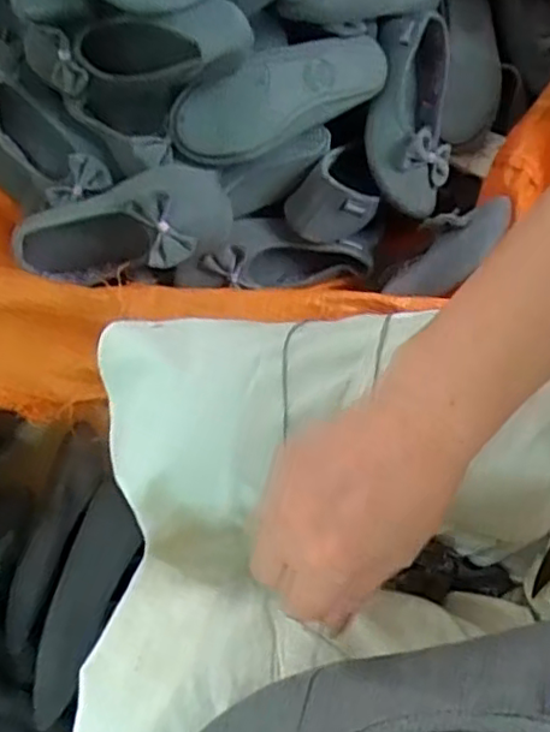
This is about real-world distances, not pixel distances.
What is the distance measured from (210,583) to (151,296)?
328mm

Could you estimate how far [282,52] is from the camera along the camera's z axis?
75.3 cm

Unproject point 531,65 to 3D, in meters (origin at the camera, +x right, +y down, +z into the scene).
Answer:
(0.335, -0.394, 0.900)

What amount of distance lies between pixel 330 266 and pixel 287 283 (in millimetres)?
55

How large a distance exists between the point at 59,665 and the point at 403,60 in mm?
719

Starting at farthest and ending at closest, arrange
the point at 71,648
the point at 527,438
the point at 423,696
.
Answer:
1. the point at 71,648
2. the point at 527,438
3. the point at 423,696

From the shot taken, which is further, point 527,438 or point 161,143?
point 161,143

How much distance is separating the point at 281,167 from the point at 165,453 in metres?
0.48

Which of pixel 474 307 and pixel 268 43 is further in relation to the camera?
pixel 268 43

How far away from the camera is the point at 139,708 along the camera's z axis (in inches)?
14.53

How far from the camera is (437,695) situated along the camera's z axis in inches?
11.98

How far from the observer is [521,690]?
0.30m

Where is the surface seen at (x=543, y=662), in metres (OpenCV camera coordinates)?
(0.117, 0.129, 0.305)

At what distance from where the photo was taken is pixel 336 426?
0.34 metres

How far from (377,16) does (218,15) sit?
21.2 cm

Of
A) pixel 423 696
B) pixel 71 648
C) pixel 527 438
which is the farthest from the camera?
pixel 71 648

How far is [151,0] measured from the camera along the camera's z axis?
2.190 ft

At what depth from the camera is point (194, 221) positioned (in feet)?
2.46

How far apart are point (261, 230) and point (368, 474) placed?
20.78 inches

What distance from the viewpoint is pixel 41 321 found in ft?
2.35

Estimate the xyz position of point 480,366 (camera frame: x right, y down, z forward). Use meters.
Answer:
(0.093, 0.000, 0.314)

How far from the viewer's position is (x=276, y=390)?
40.4cm

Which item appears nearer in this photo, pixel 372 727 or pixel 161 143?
pixel 372 727
